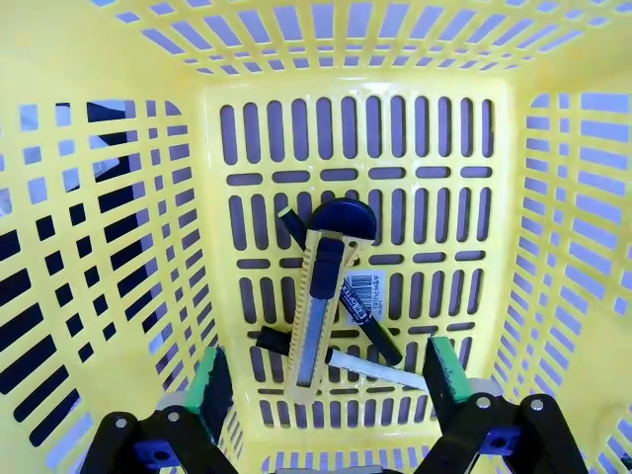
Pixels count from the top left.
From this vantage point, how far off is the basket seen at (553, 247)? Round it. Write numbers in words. Sixteen centimetres.
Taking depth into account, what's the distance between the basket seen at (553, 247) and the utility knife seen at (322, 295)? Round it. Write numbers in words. Thirteen centimetres.
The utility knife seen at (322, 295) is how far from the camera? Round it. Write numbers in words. Twenty centimetres.
